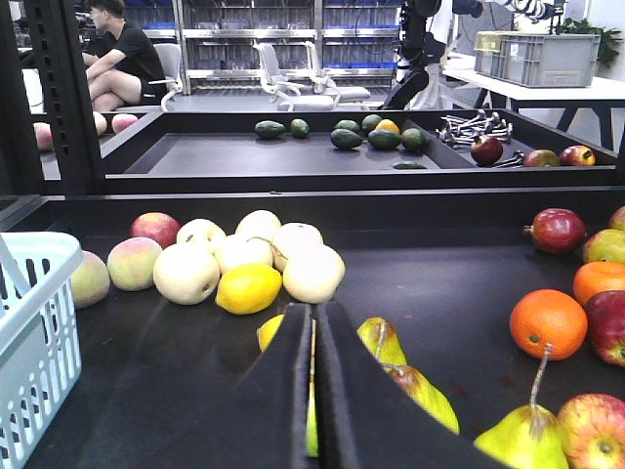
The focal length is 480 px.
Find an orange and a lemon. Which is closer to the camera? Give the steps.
Orange: at (548, 317), depth ≈ 52.4 cm
Lemon: at (250, 285), depth ≈ 61.7 cm
Compare the depths: 52.4 < 61.7
Answer: orange
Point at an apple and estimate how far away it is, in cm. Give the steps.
Pixel: (131, 259)
Edge pixels: (125, 289), (139, 236)
Apparent size = √((139 − 125)² + (289 − 236)²) = 55 px
True size ≈ 7.8 cm
Depth = focal length × true size / apparent size = 480 × 7.8 / 55 = 68.1 cm
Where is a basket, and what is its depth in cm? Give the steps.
Pixel: (40, 352)
Edge pixels: (41, 233), (41, 438)
Apparent size = 438 − 233 = 205 px
True size ≈ 19.6 cm
Depth = focal length × true size / apparent size = 480 × 19.6 / 205 = 45.9 cm
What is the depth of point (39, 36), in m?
0.779
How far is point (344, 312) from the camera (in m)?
0.113
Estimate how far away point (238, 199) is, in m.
0.863
